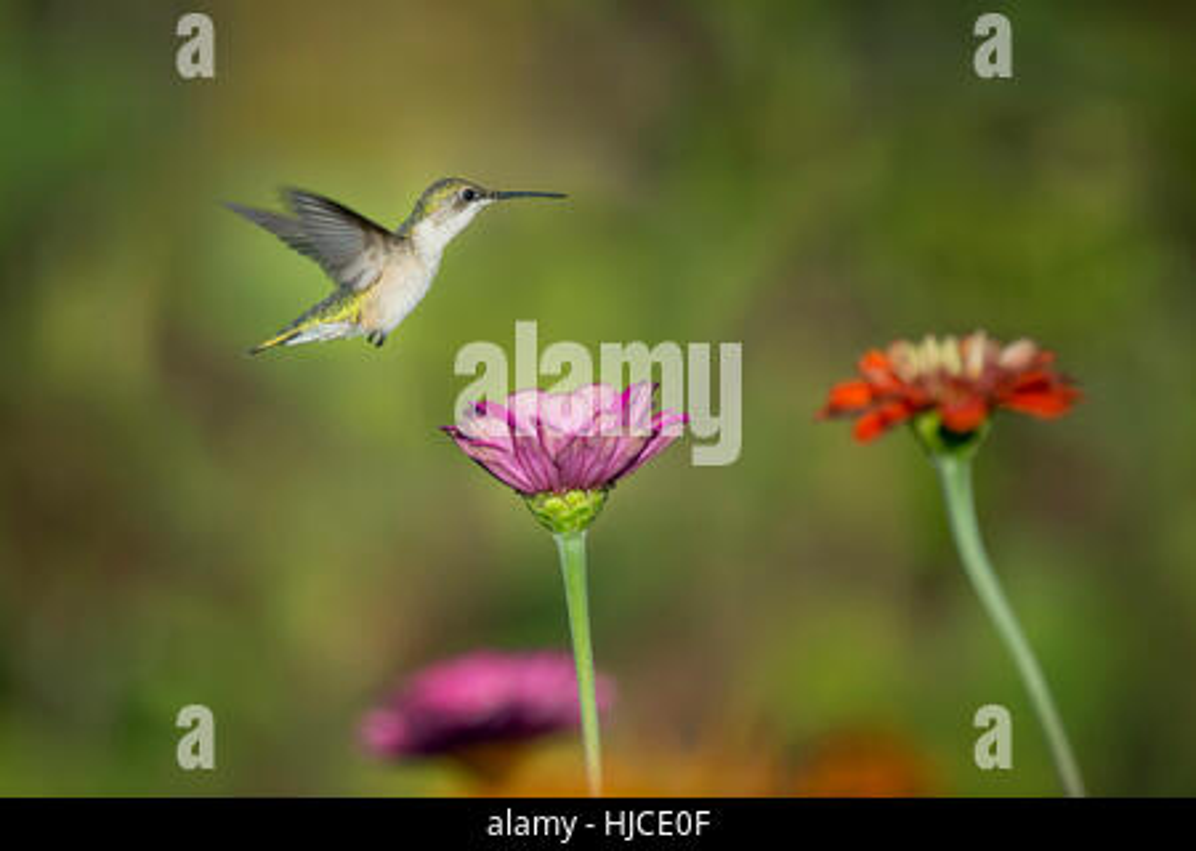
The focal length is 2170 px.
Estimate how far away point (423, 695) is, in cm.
64.0
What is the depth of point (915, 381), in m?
0.512
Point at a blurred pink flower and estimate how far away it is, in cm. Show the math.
Pixel: (479, 703)
Opposite edges: (362, 729), (607, 679)
Size in pixels = √((607 - 362)² + (729 - 679)²) = 250 px
True size ≈ 7.2 cm
Distance = focal length · true size / size in pixels = 2170 · 7.2 / 250 = 62.5 cm
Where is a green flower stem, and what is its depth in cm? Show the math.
Pixel: (1003, 612)
Opposite edges: (939, 453), (1080, 796)
Size in pixels = √((1080 - 939)² + (796 - 453)²) = 371 px
True size ≈ 8.7 cm
Distance = focal length · true size / size in pixels = 2170 · 8.7 / 371 = 50.9 cm
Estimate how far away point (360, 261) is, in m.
0.666
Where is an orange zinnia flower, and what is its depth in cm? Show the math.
Pixel: (950, 384)
Opposite edges: (830, 394), (1064, 376)
Size in pixels = √((1064 - 830)² + (394 - 376)²) = 235 px
True size ≈ 5.5 cm
Distance = focal length · true size / size in pixels = 2170 · 5.5 / 235 = 50.8 cm
